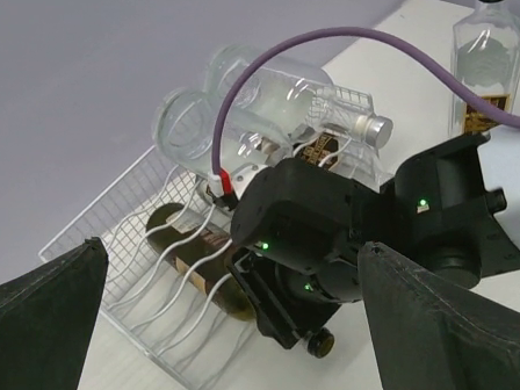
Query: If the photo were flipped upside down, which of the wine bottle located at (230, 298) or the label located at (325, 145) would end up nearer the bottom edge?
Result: The label
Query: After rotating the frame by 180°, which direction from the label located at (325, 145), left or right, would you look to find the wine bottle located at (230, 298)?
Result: Right
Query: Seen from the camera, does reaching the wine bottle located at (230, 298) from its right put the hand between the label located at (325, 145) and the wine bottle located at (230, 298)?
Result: Yes
